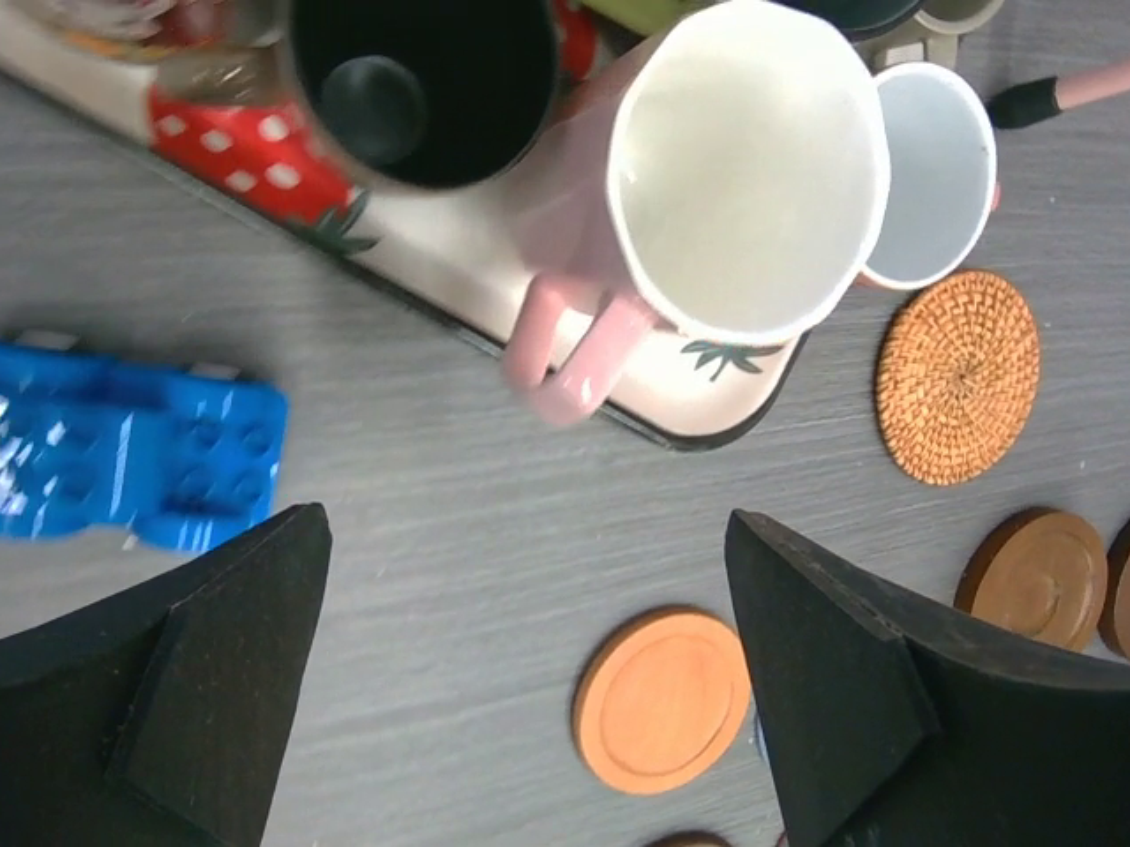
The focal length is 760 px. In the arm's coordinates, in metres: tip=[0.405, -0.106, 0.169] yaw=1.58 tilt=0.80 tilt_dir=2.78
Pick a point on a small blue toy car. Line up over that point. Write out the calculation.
Small blue toy car: at (83, 440)
Going straight down, the gripper lands at: (391, 426)
Offset right in the picture ≈ -0.094 m
Offset up in the picture ≈ 0.005 m
Picture right, in the arm's axes = (cos(yaw), sin(yaw)) = (cos(1.58), sin(1.58)) = (-0.009, 1.000)
Picture up, in the arm's axes = (-sin(yaw), cos(yaw)) = (-1.000, -0.009)
Move = offset right * picture right + offset up * picture up = -0.094 * (-0.009, 1.000) + 0.005 * (-1.000, -0.009) = (-0.004, -0.094) m
New position = tip + move = (0.405, -0.106) + (-0.004, -0.094) = (0.401, -0.200) m
Length of the move = sqrt((-0.004)^2 + (-0.094)^2) = 0.094 m
Lined up before the move (within 0.02 m)? 0.094 >= 0.02, so no
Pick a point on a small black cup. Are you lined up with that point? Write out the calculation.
Small black cup: at (426, 74)
Going straight down, the gripper lands at: (391, 426)
Offset right in the picture ≈ 0.009 m
Offset up in the picture ≈ 0.118 m
Picture right, in the arm's axes = (cos(yaw), sin(yaw)) = (cos(1.58), sin(1.58)) = (-0.009, 1.000)
Picture up, in the arm's axes = (-sin(yaw), cos(yaw)) = (-1.000, -0.009)
Move = offset right * picture right + offset up * picture up = 0.009 * (-0.009, 1.000) + 0.118 * (-1.000, -0.009) = (-0.118, 0.008) m
New position = tip + move = (0.405, -0.106) + (-0.118, 0.008) = (0.287, -0.098) m
Length of the move = sqrt((-0.118)^2 + 0.008^2) = 0.118 m
Lined up (within 0.02 m)? 0.118 >= 0.02, so no
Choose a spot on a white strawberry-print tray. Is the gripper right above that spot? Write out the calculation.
White strawberry-print tray: at (431, 246)
Going straight down, the gripper lands at: (391, 426)
Offset right in the picture ≈ 0.015 m
Offset up in the picture ≈ 0.065 m
Picture right, in the arm's axes = (cos(yaw), sin(yaw)) = (cos(1.58), sin(1.58)) = (-0.009, 1.000)
Picture up, in the arm's axes = (-sin(yaw), cos(yaw)) = (-1.000, -0.009)
Move = offset right * picture right + offset up * picture up = 0.015 * (-0.009, 1.000) + 0.065 * (-1.000, -0.009) = (-0.065, 0.014) m
New position = tip + move = (0.405, -0.106) + (-0.065, 0.014) = (0.340, -0.092) m
Length of the move = sqrt((-0.065)^2 + 0.014^2) = 0.066 m
Lined up (within 0.02 m)? 0.066 >= 0.02, so no
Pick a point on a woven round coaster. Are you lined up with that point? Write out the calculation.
Woven round coaster: at (957, 369)
Going straight down, the gripper lands at: (391, 426)
Offset right in the picture ≈ 0.277 m
Offset up in the picture ≈ 0.016 m
Picture right, in the arm's axes = (cos(yaw), sin(yaw)) = (cos(1.58), sin(1.58)) = (-0.009, 1.000)
Picture up, in the arm's axes = (-sin(yaw), cos(yaw)) = (-1.000, -0.009)
Move = offset right * picture right + offset up * picture up = 0.277 * (-0.009, 1.000) + 0.016 * (-1.000, -0.009) = (-0.018, 0.277) m
New position = tip + move = (0.405, -0.106) + (-0.018, 0.277) = (0.387, 0.171) m
Length of the move = sqrt((-0.018)^2 + 0.277^2) = 0.278 m
Lined up (within 0.02 m)? 0.278 >= 0.02, so no
